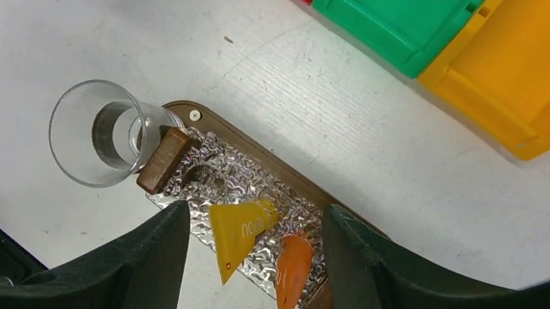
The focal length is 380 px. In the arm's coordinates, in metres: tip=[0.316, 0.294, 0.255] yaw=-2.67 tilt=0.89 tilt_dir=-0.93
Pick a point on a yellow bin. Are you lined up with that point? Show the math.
Yellow bin: at (504, 79)
Spot straight below the gripper: (302, 184)
Gap right in the image ≈ 0.188 m
Gap up in the image ≈ 0.100 m
Image right, in the arm's axes = (cos(yaw), sin(yaw)) = (cos(-2.67), sin(-2.67)) = (-0.891, -0.454)
Image up, in the arm's axes = (-sin(yaw), cos(yaw)) = (0.454, -0.891)
Move = gap right × image right + gap up × image up = 0.188 × (-0.891, -0.454) + 0.100 × (0.454, -0.891) = (-0.122, -0.174) m
New position = tip + move = (0.316, 0.294) + (-0.122, -0.174) = (0.194, 0.120) m
Length of the move = √((-0.122)² + (-0.174)²) = 0.213 m
Lined up (within 0.02 m)? 0.213 ≥ 0.02, so no
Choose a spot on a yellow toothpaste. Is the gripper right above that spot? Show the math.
Yellow toothpaste: at (240, 232)
Spot straight below the gripper: (302, 184)
Gap right in the image ≈ -0.029 m
Gap up in the image ≈ -0.026 m
Image right, in the arm's axes = (cos(yaw), sin(yaw)) = (cos(-2.67), sin(-2.67)) = (-0.891, -0.454)
Image up, in the arm's axes = (-sin(yaw), cos(yaw)) = (0.454, -0.891)
Move = gap right × image right + gap up × image up = -0.029 × (-0.891, -0.454) + (-0.026) × (0.454, -0.891) = (0.014, 0.036) m
New position = tip + move = (0.316, 0.294) + (0.014, 0.036) = (0.330, 0.330) m
Length of the move = √(0.014² + 0.036²) = 0.039 m
Lined up (within 0.02 m)? 0.039 ≥ 0.02, so no
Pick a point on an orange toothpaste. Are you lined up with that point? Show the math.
Orange toothpaste: at (292, 277)
Spot straight below the gripper: (302, 184)
Gap right in the image ≈ 0.007 m, ignoring height (the point only appears left of the landing spot because of the viewpoint)
Gap up in the image ≈ -0.050 m
Image right, in the arm's axes = (cos(yaw), sin(yaw)) = (cos(-2.67), sin(-2.67)) = (-0.891, -0.454)
Image up, in the arm's axes = (-sin(yaw), cos(yaw)) = (0.454, -0.891)
Move = gap right × image right + gap up × image up = 0.007 × (-0.891, -0.454) + (-0.050) × (0.454, -0.891) = (-0.029, 0.041) m
New position = tip + move = (0.316, 0.294) + (-0.029, 0.041) = (0.287, 0.335) m
Length of the move = √((-0.029)² + 0.041²) = 0.050 m
Lined up (within 0.02 m)? 0.050 ≥ 0.02, so no
